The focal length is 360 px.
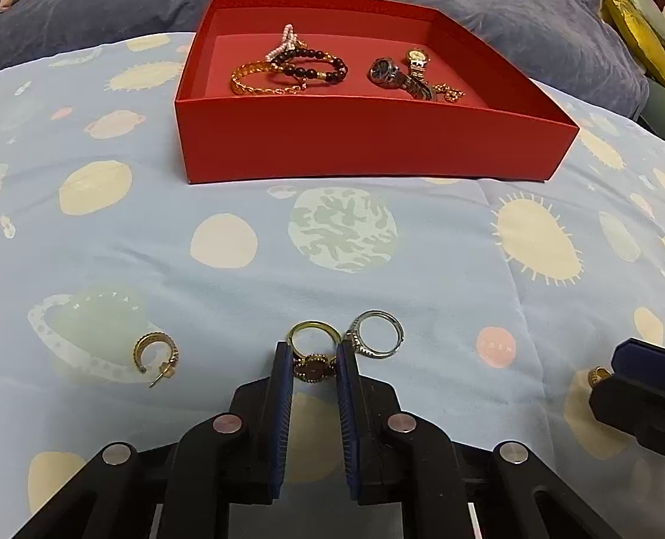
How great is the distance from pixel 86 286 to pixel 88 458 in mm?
73

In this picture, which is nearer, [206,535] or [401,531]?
[206,535]

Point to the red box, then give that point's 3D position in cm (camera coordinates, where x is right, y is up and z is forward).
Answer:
(375, 152), at (2.2, 6.0, 18.0)

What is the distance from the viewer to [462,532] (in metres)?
0.047

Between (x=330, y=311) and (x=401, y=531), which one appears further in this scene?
(x=330, y=311)

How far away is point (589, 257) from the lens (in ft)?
0.626

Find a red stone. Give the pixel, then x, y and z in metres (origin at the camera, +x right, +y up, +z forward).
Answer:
(313, 368), at (-0.007, -0.036, 0.128)

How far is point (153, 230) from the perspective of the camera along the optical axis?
6.04 inches

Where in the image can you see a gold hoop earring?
(156, 357)

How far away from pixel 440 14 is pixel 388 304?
34.1 centimetres

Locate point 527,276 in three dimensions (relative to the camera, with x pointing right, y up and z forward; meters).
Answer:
(0.103, -0.004, 0.172)

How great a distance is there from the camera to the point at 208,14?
23.1cm

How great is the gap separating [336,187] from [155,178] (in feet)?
0.316

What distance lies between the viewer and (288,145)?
0.167 meters

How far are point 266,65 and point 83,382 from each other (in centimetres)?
25.6

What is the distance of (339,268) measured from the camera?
15.7 centimetres

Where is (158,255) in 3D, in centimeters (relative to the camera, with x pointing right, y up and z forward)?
(-7.5, 0.6, 14.6)

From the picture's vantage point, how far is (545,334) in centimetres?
15.3

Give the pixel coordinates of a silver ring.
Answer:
[376, 335]

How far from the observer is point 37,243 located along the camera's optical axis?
13.8cm

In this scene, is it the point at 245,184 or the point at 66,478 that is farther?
the point at 245,184
